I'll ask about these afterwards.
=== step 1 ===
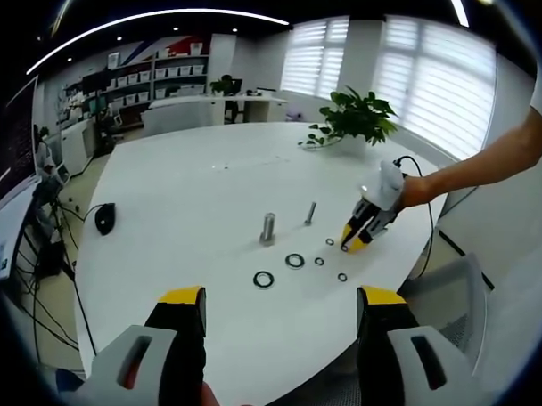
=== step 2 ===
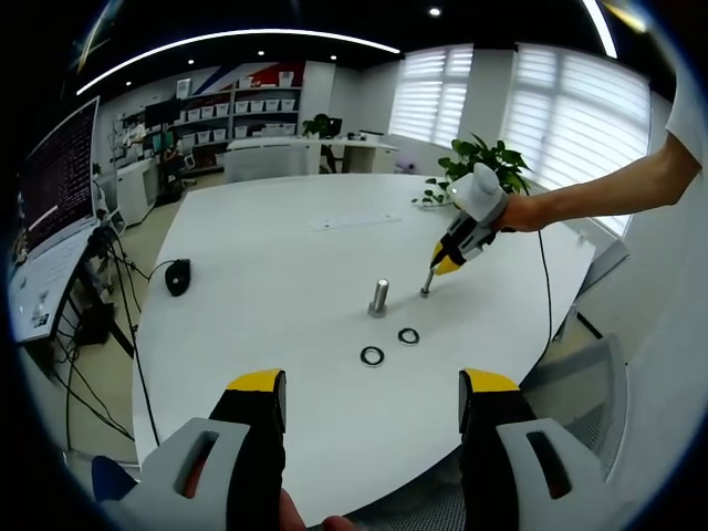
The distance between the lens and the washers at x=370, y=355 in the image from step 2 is 33 cm.
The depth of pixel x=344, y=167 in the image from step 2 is 323 cm.
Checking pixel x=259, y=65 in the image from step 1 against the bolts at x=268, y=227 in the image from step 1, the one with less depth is the bolts at x=268, y=227 in the image from step 1.
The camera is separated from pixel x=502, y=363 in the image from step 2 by 34 cm.
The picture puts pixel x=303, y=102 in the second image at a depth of 358 cm.
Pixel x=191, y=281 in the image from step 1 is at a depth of 28 cm.
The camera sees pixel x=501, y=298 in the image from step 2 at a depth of 49 cm.
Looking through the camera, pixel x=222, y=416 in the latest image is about 6 cm away.
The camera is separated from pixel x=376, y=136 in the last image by 306 cm.
